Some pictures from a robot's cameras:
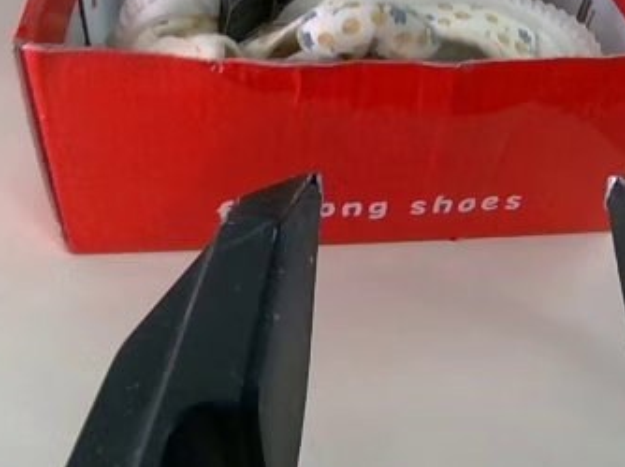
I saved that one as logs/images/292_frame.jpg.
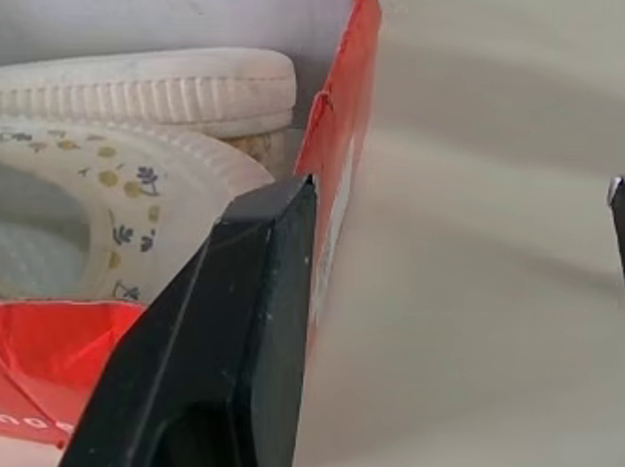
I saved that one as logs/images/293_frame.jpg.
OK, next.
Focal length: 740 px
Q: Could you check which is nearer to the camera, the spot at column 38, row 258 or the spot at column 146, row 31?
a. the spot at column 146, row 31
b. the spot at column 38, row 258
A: b.
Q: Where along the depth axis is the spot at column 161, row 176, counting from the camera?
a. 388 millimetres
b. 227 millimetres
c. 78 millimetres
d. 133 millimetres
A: b.
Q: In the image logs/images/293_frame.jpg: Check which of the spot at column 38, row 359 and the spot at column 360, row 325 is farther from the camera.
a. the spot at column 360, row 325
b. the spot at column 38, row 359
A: a.
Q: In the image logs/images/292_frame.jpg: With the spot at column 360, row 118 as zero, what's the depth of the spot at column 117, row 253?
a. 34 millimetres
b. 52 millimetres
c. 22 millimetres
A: a.
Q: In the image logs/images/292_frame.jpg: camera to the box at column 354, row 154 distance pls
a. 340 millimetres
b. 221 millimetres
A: b.
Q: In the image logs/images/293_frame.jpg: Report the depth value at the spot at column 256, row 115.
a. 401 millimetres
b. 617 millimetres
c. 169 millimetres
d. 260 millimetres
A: d.
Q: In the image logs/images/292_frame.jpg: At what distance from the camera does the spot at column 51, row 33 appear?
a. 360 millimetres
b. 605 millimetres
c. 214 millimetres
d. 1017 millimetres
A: c.
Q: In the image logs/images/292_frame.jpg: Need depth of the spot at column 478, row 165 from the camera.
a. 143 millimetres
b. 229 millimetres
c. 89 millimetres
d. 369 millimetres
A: b.
